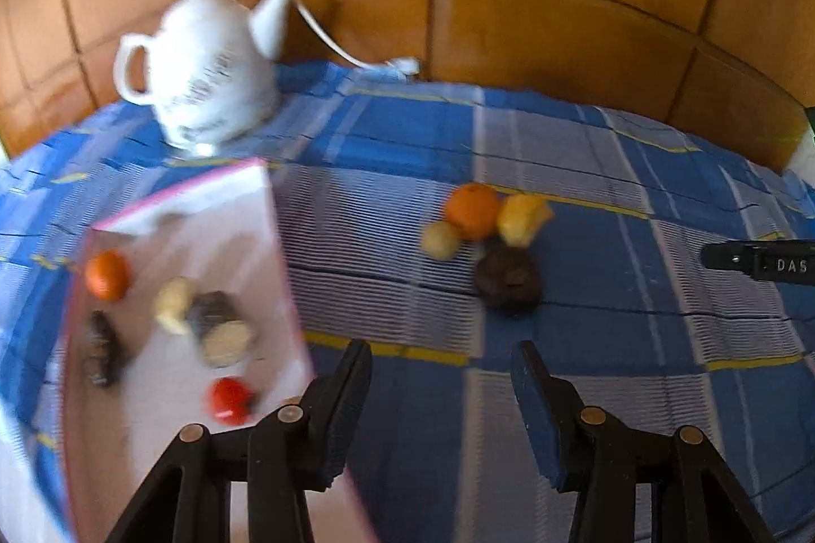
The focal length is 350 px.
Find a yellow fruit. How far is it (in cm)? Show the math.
Position in the image: (522, 217)
Edges: (503, 204), (539, 231)
Apparent size = √((539 − 503)² + (231 − 204)²) = 45 px
True size ≈ 3.0 cm
Distance from the camera = focal length × true size / apparent size = 350 × 3.0 / 45 = 23.3 cm
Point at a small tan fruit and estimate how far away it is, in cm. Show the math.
Position in the image: (441, 239)
Edges: (424, 229), (457, 252)
Apparent size = √((457 − 424)² + (252 − 229)²) = 40 px
True size ≈ 2.6 cm
Distance from the camera = focal length × true size / apparent size = 350 × 2.6 / 40 = 22.8 cm
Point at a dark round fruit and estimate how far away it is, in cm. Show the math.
Position in the image: (508, 279)
Edges: (475, 265), (542, 291)
Apparent size = √((542 − 475)² + (291 − 265)²) = 72 px
True size ≈ 4.4 cm
Distance from the camera = focal length × true size / apparent size = 350 × 4.4 / 72 = 21.4 cm
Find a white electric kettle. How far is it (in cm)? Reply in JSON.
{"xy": [203, 81], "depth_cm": 24.4}
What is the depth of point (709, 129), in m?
0.436
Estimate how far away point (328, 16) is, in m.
0.371
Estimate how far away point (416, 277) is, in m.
0.222
